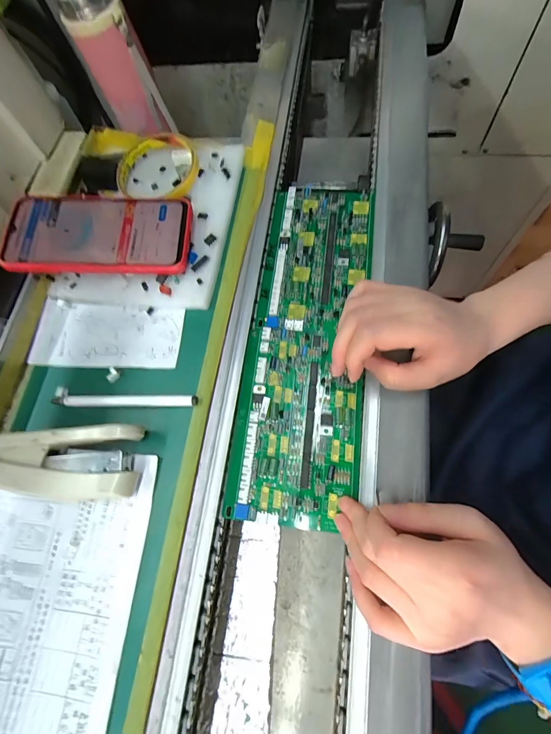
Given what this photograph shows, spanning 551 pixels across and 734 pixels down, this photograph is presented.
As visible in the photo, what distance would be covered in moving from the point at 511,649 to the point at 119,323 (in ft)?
1.22

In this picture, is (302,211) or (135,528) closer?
(135,528)

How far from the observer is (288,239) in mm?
343

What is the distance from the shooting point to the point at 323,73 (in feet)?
1.76

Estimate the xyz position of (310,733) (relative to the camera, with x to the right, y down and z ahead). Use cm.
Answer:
(2.9, 30.4, 30.0)

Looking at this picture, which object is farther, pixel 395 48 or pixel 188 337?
pixel 395 48

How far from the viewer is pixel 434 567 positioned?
18.9 cm

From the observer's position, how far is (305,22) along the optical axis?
0.47 metres

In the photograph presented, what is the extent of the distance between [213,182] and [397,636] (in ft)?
1.28

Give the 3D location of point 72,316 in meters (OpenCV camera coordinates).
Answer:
(-0.190, -0.047, 0.338)

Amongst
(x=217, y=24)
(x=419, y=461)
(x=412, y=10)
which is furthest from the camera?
(x=217, y=24)

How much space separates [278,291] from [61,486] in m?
0.23

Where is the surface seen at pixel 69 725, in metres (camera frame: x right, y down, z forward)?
(-0.128, 0.223, 0.225)

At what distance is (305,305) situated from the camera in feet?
1.05

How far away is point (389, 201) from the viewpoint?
0.34 metres

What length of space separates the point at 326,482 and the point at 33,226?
335 mm

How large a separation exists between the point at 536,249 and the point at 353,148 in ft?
1.90

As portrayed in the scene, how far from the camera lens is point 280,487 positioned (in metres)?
0.27

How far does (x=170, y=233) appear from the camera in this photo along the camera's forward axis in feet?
1.05

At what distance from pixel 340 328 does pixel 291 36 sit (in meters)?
0.43

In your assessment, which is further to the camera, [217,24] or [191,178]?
[217,24]

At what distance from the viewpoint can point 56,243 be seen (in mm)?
318

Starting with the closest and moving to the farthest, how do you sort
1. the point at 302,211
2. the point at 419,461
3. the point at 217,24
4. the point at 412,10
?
the point at 419,461 < the point at 302,211 < the point at 412,10 < the point at 217,24
